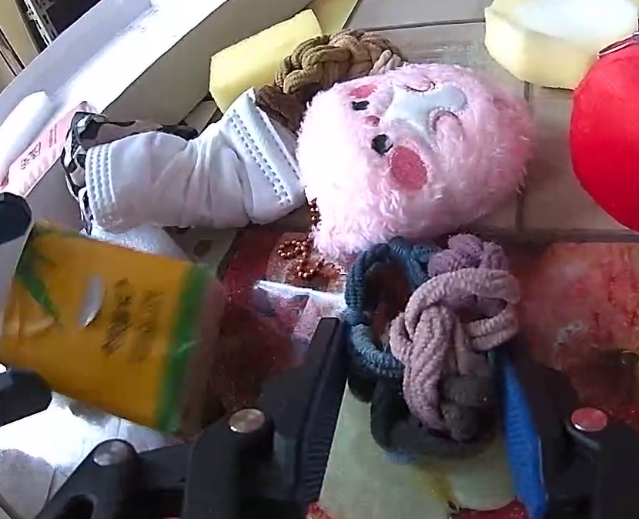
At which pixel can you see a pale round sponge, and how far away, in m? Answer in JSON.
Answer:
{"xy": [560, 34], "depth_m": 0.146}

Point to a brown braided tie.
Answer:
[331,61]

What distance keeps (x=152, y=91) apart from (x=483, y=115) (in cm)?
17.5

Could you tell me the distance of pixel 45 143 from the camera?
24.0 cm

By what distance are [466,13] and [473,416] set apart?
0.205 meters

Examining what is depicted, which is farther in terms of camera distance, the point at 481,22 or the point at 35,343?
the point at 481,22

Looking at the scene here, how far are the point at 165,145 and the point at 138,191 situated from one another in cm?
2.1

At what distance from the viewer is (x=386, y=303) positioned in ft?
0.395

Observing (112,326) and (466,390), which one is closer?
(466,390)

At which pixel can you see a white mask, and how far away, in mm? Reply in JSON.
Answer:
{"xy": [192, 172], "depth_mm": 164}

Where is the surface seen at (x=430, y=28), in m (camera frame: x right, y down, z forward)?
(0.054, -0.118, 0.218)

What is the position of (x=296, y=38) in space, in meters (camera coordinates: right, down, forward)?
(-0.013, -0.099, 0.200)

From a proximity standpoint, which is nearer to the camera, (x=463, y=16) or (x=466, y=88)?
(x=466, y=88)

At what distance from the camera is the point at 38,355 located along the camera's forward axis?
0.130 meters

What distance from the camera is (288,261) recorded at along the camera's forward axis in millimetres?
166

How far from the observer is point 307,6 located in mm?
283

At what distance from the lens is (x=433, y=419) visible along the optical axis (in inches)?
3.90

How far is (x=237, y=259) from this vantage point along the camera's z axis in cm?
17.6

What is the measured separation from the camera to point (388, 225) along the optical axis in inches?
4.83

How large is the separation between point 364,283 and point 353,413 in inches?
1.47
